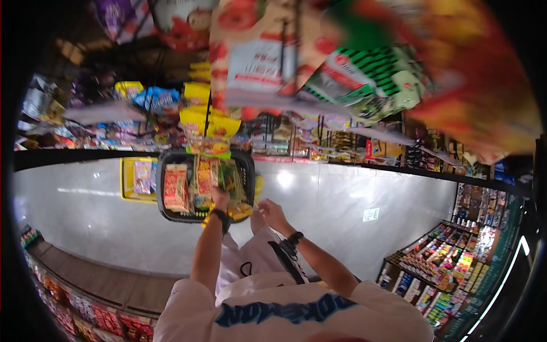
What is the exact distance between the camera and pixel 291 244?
528 mm

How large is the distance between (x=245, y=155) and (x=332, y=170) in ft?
3.209

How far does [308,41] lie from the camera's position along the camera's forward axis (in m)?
0.186

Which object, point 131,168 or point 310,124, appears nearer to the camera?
point 310,124

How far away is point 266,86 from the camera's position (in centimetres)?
27.3

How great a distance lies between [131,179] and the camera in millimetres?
936

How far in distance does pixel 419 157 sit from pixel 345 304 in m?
0.753

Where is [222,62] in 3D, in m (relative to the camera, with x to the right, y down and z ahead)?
(-0.089, -0.177, 0.212)

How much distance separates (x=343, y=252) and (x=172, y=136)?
205.3cm

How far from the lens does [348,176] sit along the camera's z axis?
5.554ft

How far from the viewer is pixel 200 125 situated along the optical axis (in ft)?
1.368

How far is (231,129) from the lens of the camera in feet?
1.450

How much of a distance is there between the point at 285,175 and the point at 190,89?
1135 mm

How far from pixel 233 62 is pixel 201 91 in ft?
0.666

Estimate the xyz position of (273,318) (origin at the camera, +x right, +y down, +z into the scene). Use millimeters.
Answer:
(-13, 236, 227)

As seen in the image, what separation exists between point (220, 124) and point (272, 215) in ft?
1.121

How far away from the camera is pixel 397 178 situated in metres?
1.905

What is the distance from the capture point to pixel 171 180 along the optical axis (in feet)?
2.573

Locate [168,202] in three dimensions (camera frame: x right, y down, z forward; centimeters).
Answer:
(-58.1, 12.0, 77.1)
